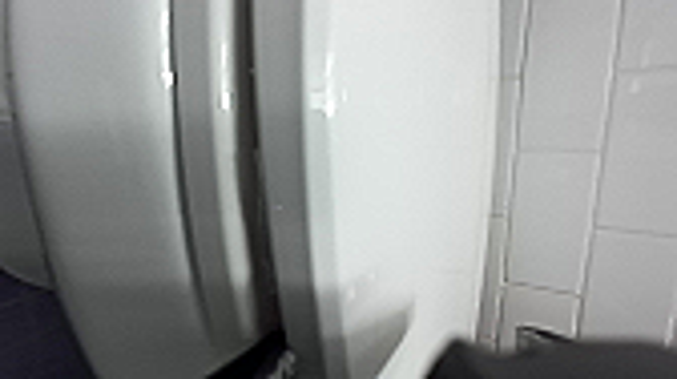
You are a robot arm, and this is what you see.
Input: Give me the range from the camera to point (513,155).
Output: 41.0cm.
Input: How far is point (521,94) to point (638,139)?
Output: 11.7cm.
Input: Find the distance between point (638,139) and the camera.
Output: 35.1cm.
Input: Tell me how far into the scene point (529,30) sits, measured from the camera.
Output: 38.7cm.
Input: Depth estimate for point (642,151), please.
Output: 35.1cm.
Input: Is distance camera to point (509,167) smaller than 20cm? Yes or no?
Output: No.
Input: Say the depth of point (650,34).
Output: 33.7cm.
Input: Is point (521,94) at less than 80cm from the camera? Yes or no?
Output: Yes.
